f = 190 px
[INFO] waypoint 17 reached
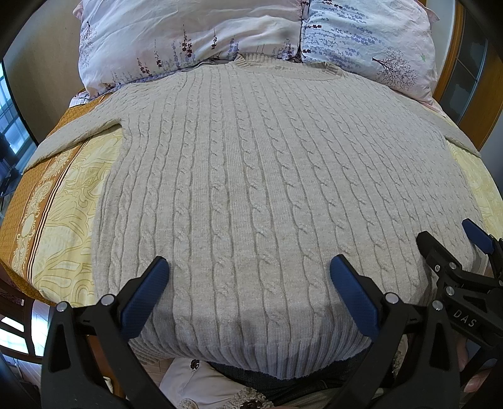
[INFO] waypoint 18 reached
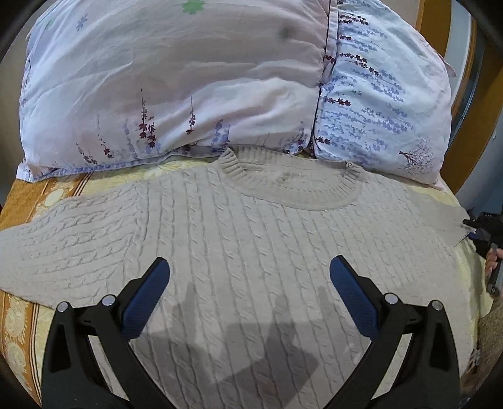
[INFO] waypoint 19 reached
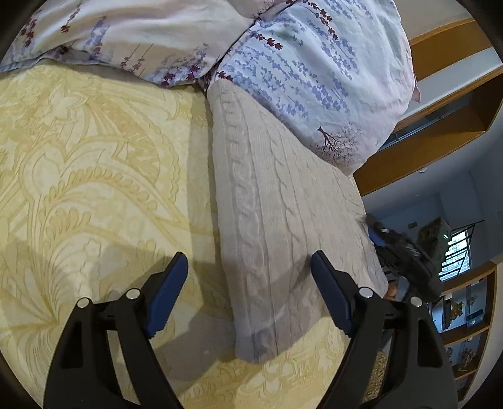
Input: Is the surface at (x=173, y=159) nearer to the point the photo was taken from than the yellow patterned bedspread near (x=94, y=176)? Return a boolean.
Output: False
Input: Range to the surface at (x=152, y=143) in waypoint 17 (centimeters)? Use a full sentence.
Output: The distance between the lens and the surface at (x=152, y=143) in waypoint 17 is 16.8 cm.
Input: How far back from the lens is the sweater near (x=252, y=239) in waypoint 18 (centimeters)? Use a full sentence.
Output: The sweater near (x=252, y=239) in waypoint 18 has a depth from the camera of 18.0 cm.
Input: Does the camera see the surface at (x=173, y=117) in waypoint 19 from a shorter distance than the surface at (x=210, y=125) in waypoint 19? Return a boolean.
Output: True
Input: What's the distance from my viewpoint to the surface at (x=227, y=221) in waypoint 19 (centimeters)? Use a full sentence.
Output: From the lens, the surface at (x=227, y=221) in waypoint 19 is about 12.6 cm away.
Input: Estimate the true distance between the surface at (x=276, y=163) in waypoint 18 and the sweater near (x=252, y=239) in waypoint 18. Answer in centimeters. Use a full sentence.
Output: The real-world distance between the surface at (x=276, y=163) in waypoint 18 and the sweater near (x=252, y=239) in waypoint 18 is approximately 11.8 cm.
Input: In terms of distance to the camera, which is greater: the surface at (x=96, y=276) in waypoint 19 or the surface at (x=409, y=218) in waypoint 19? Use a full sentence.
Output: Of the surface at (x=96, y=276) in waypoint 19 and the surface at (x=409, y=218) in waypoint 19, the one with the larger depth is the surface at (x=409, y=218) in waypoint 19.
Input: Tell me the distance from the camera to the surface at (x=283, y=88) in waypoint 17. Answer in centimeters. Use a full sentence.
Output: The z-distance from the camera to the surface at (x=283, y=88) in waypoint 17 is 23.8 cm.
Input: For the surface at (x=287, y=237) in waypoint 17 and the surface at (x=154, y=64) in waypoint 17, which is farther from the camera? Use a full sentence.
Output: Checking the surface at (x=287, y=237) in waypoint 17 against the surface at (x=154, y=64) in waypoint 17, the farther from the camera turns out to be the surface at (x=154, y=64) in waypoint 17.
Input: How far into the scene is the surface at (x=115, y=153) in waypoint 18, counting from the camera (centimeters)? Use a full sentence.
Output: The surface at (x=115, y=153) in waypoint 18 is at a depth of 20.0 cm.
